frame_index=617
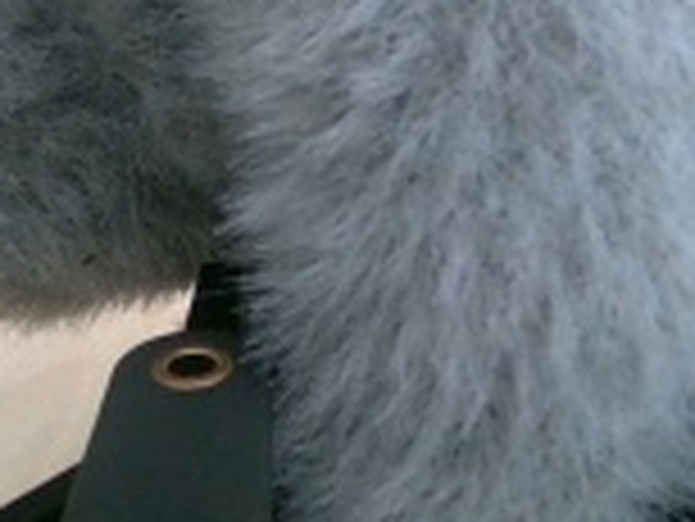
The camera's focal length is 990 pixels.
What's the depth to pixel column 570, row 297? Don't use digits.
sixty-eight millimetres
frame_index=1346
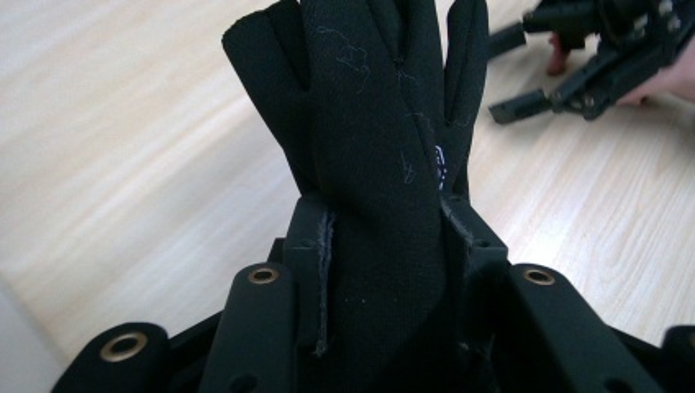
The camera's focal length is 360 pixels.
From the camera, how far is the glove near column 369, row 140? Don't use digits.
eighty-seven millimetres
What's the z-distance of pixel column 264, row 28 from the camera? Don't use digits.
ninety-two millimetres
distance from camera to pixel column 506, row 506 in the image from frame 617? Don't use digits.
seventy-one millimetres
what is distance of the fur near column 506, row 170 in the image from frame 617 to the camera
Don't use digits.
sixty-six millimetres
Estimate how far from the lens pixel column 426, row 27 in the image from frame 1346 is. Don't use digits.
ninety-six millimetres
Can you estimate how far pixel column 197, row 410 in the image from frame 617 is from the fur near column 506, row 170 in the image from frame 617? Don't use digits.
twenty-eight millimetres
